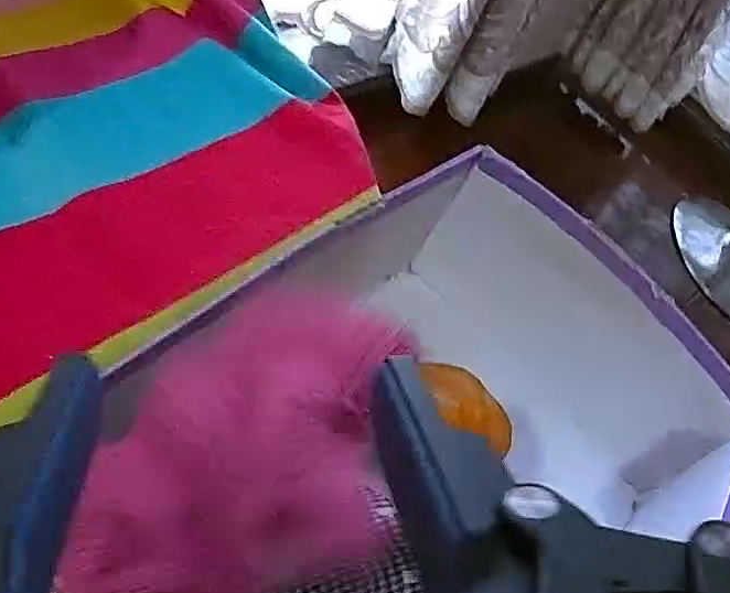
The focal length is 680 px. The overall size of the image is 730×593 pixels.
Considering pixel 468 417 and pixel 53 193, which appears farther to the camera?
pixel 468 417

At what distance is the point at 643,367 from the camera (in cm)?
40.2

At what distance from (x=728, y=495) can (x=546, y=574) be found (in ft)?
1.05

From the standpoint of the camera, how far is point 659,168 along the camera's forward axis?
1798 millimetres

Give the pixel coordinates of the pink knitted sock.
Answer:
(245, 487)

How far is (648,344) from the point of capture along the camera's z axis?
0.39 meters

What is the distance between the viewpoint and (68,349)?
0.24 m

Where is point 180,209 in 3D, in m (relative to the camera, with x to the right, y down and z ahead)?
(-0.083, -0.038, 0.298)

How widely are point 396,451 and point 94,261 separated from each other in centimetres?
19.8

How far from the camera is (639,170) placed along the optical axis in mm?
1755

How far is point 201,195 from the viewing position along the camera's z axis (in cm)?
30.7

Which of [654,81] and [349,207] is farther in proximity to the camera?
[654,81]

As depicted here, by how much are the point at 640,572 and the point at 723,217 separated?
6.143 ft

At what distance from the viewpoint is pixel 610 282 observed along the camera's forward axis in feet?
1.30

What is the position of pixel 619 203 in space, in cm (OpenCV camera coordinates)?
(64.8, -21.0, 163.0)

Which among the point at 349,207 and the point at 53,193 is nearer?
the point at 53,193

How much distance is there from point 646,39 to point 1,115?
1.62m

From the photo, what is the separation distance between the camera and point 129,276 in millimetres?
269
